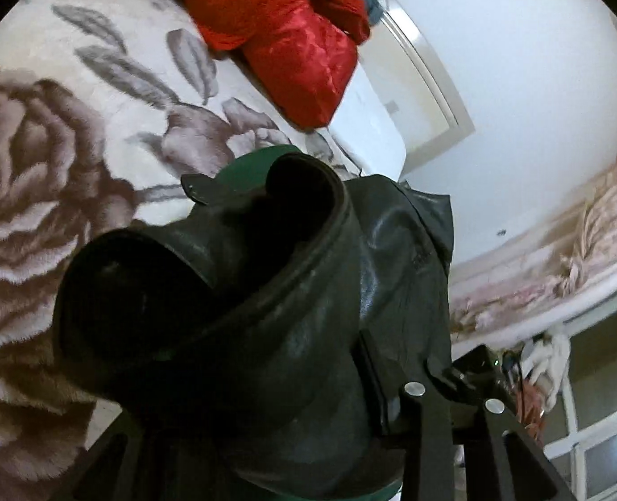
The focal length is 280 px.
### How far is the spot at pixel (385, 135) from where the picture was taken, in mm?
1052 mm

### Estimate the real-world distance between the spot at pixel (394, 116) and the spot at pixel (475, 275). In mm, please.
932 mm

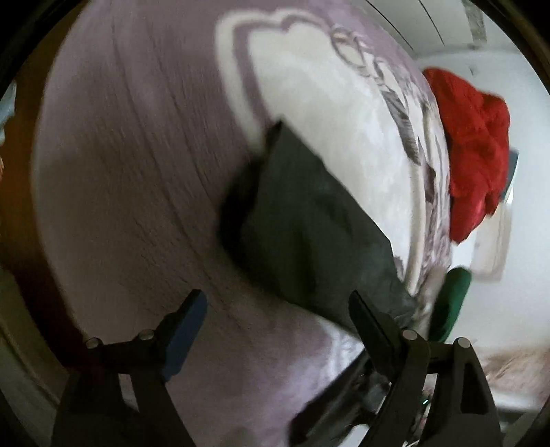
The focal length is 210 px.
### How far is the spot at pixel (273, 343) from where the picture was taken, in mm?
172 mm

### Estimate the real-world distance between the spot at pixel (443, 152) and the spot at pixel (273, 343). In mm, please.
992 mm

